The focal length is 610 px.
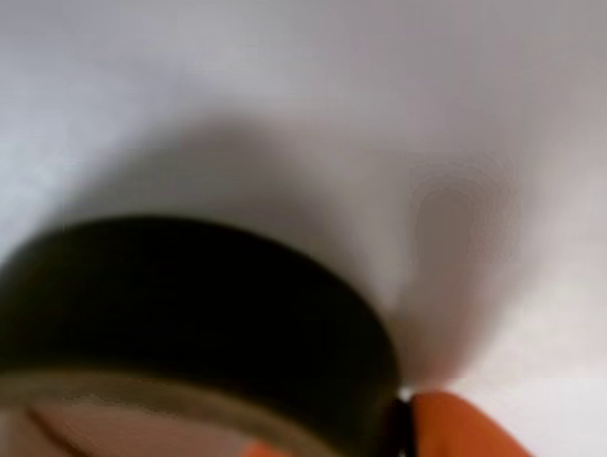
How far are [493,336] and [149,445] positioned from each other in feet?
0.15

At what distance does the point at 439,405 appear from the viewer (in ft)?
0.20

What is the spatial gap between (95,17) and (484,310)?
0.04m

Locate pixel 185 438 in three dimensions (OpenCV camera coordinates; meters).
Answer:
(-0.014, 0.026, 0.078)

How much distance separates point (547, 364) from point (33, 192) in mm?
55

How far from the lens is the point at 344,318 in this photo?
0.06 metres

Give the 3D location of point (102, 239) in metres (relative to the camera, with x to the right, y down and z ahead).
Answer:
(-0.018, 0.001, 0.061)

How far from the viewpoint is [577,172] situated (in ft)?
0.17

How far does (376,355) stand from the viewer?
2.48 inches

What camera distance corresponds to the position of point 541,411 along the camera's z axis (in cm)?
7.0

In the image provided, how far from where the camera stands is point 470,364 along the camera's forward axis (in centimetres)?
6.7

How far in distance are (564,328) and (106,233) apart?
4.7cm

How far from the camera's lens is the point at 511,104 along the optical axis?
0.05m

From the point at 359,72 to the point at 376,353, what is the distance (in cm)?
2.9

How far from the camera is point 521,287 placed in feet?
0.20

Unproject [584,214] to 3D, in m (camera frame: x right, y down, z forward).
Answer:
(0.026, -0.001, 0.054)

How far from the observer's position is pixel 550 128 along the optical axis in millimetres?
50

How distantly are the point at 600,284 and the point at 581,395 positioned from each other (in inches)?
0.68
